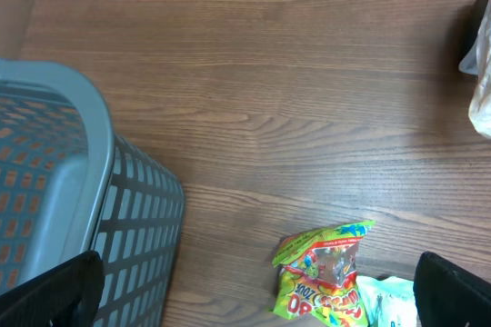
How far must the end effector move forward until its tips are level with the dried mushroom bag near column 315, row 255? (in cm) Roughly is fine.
22 centimetres
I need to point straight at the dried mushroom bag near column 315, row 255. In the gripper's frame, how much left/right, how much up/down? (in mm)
78 millimetres right and 204 millimetres down
